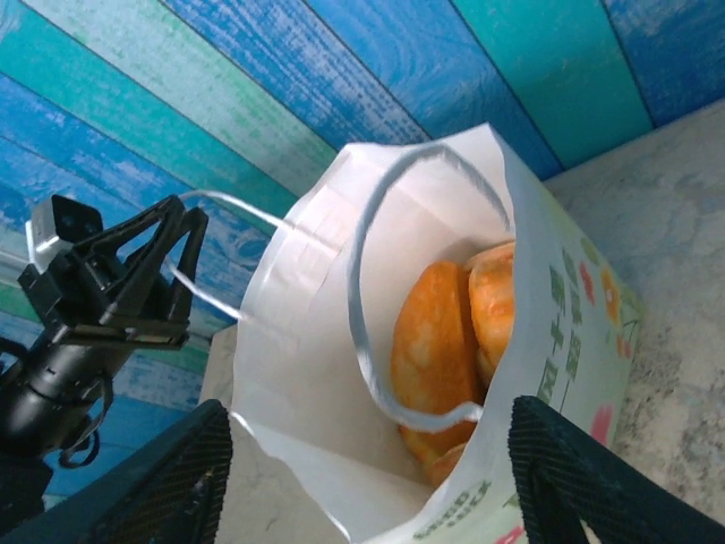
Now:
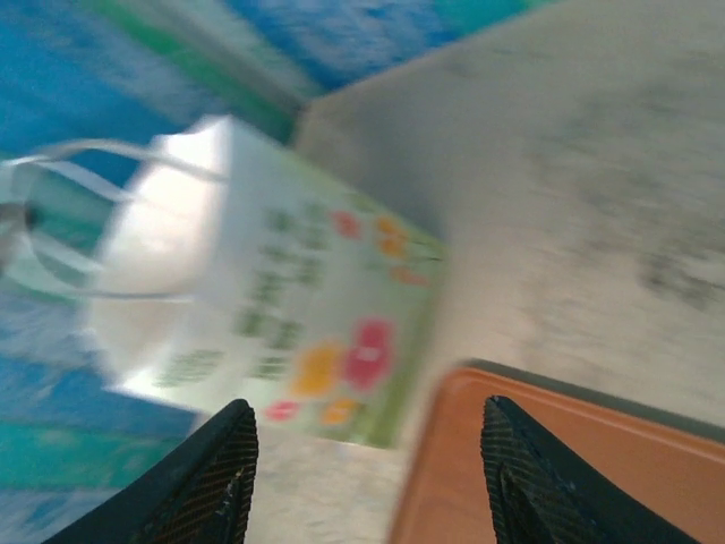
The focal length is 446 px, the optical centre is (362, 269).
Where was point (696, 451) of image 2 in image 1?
out of view
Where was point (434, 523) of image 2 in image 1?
out of view
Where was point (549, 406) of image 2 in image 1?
out of view
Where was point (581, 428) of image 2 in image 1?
out of view
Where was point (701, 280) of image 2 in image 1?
hidden
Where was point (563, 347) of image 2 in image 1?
out of view
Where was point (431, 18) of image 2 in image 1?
hidden
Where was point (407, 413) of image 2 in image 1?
out of view
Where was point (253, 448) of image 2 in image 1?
on the gripper
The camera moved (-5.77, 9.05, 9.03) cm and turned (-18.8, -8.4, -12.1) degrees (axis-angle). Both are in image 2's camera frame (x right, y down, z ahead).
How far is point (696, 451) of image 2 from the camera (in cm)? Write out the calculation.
In image 1: out of view, so can't triangulate
Depth by eye ≈ 26.5 cm
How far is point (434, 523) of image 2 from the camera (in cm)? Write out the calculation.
In image 1: out of view, so can't triangulate
Depth by eye ≈ 36.3 cm
